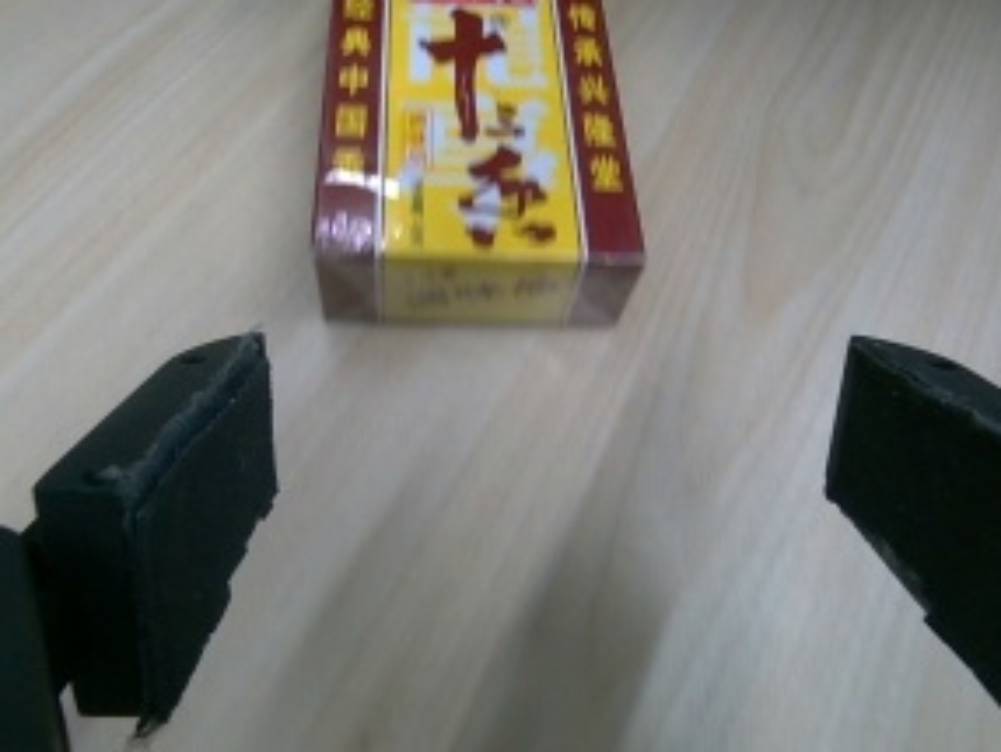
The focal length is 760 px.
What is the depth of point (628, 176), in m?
0.14
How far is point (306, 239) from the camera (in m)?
0.16
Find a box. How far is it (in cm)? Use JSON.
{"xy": [474, 218], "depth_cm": 13.4}
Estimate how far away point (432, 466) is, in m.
0.14
